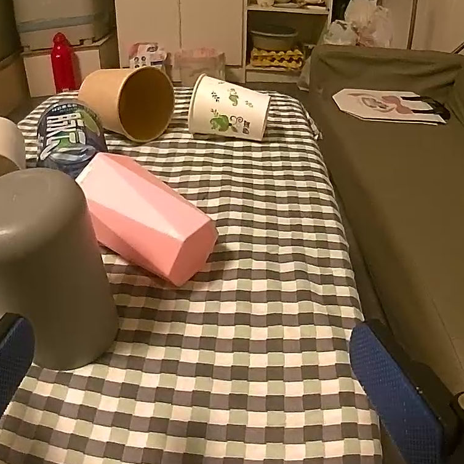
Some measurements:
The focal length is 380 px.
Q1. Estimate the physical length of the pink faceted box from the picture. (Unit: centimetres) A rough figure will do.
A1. around 11 cm

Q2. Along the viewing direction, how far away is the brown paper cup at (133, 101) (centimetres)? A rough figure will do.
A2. 45 cm from the camera.

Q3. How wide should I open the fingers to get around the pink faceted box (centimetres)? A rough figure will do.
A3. Roughly 6 cm.

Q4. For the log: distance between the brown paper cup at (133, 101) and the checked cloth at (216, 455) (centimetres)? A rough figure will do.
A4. My estimate is 39 cm.

